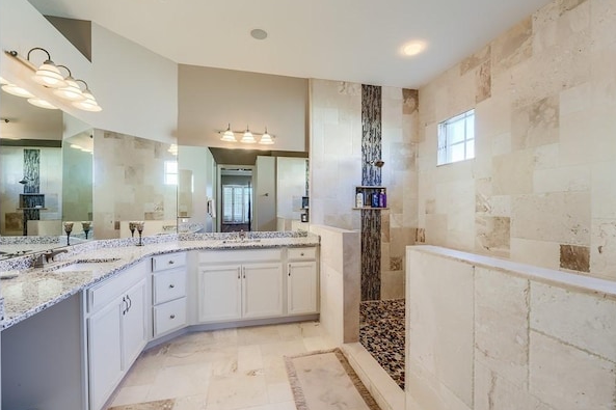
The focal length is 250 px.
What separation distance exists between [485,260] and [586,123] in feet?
5.67

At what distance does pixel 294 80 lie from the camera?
10.8ft

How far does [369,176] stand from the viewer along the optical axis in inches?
139

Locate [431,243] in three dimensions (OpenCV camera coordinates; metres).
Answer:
(1.67, 0.52, 3.42)

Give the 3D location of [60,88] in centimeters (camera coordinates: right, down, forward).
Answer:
(-189, -89, 189)

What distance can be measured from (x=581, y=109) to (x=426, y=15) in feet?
4.63

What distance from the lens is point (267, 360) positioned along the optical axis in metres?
2.12

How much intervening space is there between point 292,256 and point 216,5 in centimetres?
240

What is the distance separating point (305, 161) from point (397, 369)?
2.42m

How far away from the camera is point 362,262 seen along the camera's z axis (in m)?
3.48

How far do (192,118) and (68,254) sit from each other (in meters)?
1.83

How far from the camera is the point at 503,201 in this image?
248 centimetres

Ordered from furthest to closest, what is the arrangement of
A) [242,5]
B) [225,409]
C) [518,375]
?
[242,5] > [225,409] > [518,375]

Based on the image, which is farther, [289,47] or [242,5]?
[289,47]

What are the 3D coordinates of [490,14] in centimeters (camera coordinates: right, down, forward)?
(159, -166, 224)

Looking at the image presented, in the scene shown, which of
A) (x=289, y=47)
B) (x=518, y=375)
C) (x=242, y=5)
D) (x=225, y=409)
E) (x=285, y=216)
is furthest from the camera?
(x=285, y=216)

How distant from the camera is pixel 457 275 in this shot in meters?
1.10

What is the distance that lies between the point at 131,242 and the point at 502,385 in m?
3.02

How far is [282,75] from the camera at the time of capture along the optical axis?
319cm

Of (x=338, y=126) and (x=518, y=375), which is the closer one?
(x=518, y=375)

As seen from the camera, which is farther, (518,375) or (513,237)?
(513,237)

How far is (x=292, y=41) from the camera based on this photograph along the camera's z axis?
2.53 m

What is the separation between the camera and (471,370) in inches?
40.1
